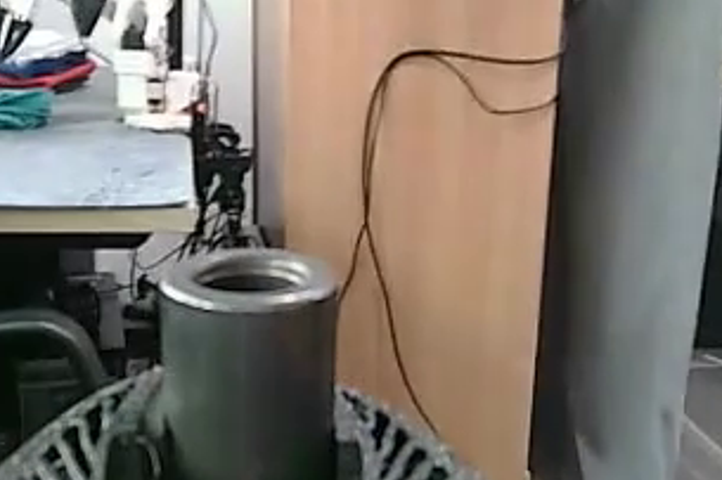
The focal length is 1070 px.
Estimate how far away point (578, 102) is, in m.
1.316
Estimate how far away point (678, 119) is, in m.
1.284
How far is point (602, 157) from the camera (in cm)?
131.7
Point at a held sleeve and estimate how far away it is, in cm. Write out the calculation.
Pixel: (247, 362)
Endpoints: (141, 427), (335, 429)
Size in the image = √((335 - 141)² + (429 - 427)²) = 194 px
True size ≈ 2.2 cm
Depth = focal length × true size / size in the image = 1070 × 2.2 / 194 = 12.1 cm
